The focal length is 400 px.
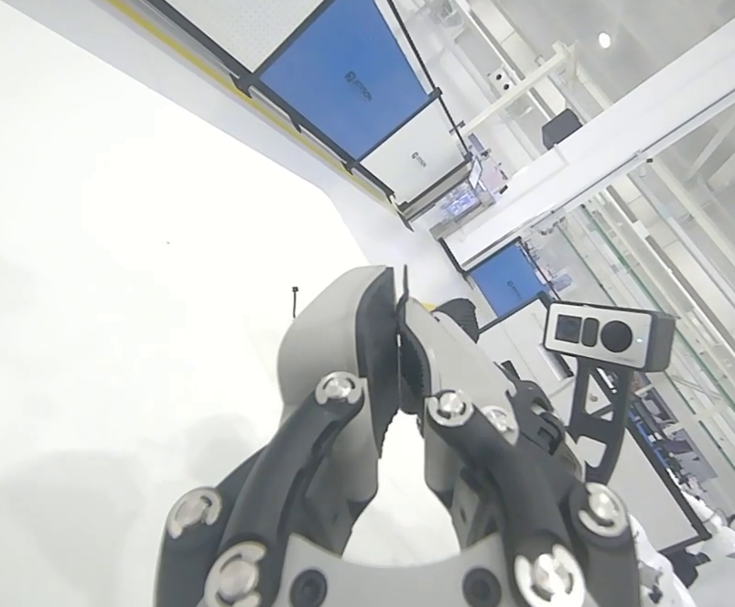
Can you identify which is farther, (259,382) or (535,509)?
(259,382)

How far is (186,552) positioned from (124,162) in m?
0.371

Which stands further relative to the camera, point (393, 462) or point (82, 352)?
point (393, 462)

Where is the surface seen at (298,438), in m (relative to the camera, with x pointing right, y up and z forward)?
(-0.015, -0.030, 0.096)

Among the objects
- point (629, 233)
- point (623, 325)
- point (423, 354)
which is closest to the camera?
point (423, 354)

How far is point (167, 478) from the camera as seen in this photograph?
0.252 m

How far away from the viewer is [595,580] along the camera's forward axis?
71mm

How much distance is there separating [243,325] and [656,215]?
7.716 metres

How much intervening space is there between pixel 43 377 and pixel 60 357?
0.015m

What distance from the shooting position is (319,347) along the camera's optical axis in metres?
0.120

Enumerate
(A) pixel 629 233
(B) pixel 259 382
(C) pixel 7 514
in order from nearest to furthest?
(C) pixel 7 514 → (B) pixel 259 382 → (A) pixel 629 233

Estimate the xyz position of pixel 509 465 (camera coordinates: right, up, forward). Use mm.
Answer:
(30, -33, 85)

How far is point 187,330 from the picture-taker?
12.69 inches

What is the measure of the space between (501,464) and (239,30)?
9.752ft

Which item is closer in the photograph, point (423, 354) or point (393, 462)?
point (423, 354)

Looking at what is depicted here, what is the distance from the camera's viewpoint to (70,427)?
223 mm

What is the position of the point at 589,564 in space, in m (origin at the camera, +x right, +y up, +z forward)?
(0.039, -0.045, 0.073)

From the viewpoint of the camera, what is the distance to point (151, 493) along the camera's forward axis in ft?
0.786

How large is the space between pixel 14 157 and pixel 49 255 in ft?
0.246

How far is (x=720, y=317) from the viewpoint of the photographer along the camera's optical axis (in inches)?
229.29

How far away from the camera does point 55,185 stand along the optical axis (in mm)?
289

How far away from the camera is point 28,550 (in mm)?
187

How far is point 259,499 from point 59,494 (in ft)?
0.588
